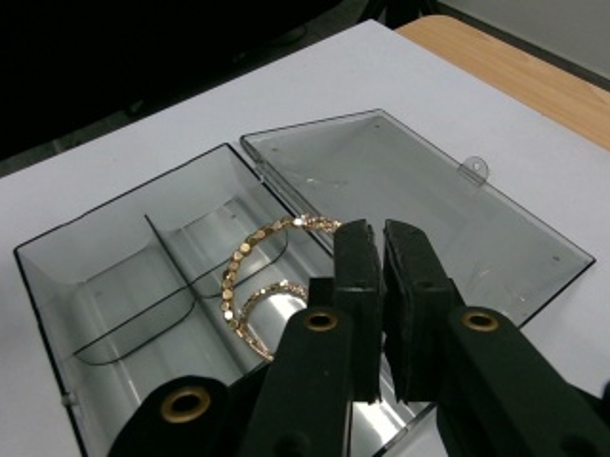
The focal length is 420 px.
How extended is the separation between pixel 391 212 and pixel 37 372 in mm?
213

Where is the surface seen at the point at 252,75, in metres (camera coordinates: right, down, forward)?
(-0.045, -0.135, 0.370)

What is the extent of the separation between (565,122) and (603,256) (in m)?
0.15

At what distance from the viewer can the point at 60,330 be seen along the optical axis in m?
0.20

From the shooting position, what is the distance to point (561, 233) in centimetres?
23.5

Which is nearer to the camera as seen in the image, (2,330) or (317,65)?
(2,330)

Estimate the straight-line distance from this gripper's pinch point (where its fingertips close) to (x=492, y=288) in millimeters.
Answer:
140

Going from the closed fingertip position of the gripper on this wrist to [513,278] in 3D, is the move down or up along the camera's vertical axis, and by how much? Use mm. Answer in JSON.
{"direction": "down", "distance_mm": 22}

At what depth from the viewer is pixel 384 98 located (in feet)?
1.09

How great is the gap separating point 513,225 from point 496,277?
0.04 metres

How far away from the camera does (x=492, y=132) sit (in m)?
0.29

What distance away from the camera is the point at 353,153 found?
0.29 m

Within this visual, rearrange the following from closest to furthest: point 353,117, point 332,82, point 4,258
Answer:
point 4,258 < point 353,117 < point 332,82

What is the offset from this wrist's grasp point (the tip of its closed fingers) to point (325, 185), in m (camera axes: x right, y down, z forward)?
(-0.006, -0.032, 0.136)

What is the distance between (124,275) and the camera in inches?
9.97

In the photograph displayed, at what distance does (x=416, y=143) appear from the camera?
0.963 feet

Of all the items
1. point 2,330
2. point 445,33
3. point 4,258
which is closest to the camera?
point 2,330

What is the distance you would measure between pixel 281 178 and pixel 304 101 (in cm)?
13.5

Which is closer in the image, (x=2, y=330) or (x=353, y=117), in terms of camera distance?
(x=2, y=330)

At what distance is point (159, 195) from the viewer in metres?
0.24

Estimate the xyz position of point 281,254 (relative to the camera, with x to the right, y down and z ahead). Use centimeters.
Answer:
(-1.3, 1.5, 24.4)

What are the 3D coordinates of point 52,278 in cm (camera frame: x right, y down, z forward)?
(-13.7, 2.8, 23.8)

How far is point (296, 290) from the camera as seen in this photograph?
0.23 meters

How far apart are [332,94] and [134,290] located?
213 mm

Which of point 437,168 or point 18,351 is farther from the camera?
point 437,168

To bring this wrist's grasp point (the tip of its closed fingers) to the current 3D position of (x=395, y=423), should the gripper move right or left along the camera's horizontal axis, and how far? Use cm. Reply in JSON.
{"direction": "right", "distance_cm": 2.2}

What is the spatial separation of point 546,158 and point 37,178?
36.2cm
